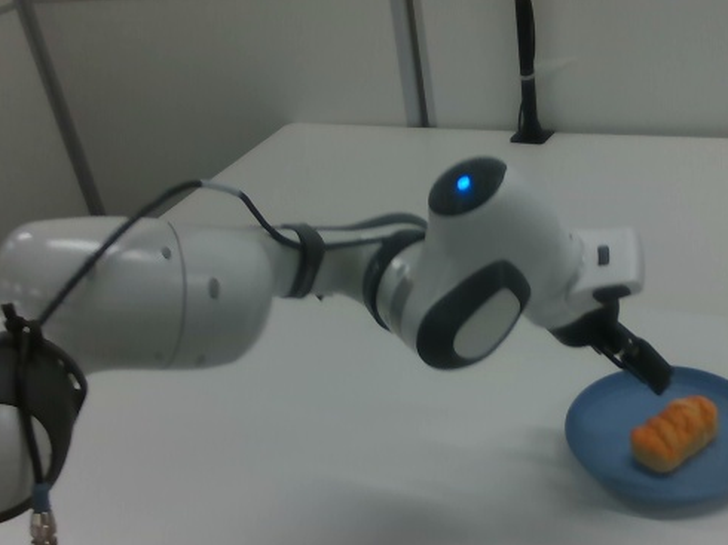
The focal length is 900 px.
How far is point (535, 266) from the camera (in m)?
0.775
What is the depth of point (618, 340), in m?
0.885
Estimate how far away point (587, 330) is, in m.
0.861
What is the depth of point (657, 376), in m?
0.892
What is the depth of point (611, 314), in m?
0.867
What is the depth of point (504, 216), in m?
0.734
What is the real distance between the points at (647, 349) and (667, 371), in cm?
4.3
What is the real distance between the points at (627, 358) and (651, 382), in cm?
4.3
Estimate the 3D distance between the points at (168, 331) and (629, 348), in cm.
45.8
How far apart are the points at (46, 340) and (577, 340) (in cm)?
50.2
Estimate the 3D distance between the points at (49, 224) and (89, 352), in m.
0.090
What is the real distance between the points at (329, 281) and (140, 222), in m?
0.222
